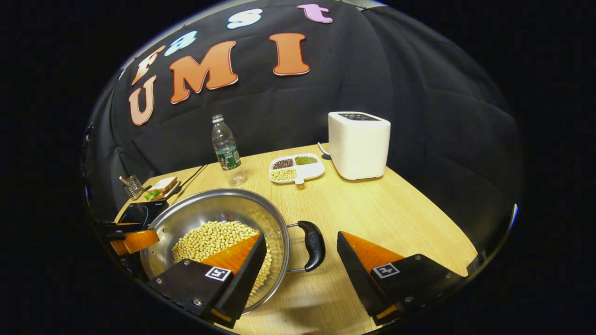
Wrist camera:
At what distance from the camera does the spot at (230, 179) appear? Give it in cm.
39.4cm
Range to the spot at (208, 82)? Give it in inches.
18.0in
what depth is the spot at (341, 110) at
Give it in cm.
63.6cm
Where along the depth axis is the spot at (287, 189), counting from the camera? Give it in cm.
35.7cm
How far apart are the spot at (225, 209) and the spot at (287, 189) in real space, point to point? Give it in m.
0.158m
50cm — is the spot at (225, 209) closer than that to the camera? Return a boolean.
true
